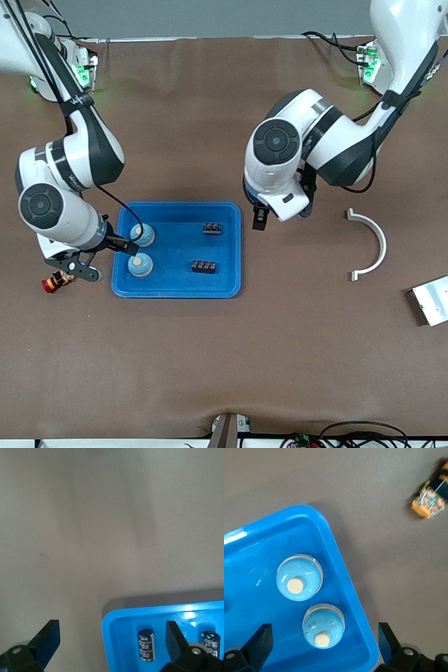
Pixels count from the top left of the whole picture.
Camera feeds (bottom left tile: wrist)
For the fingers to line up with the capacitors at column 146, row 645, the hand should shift 1.9 inches to the right.
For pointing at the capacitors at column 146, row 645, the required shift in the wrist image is down.
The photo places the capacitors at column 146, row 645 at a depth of 12.1 inches.
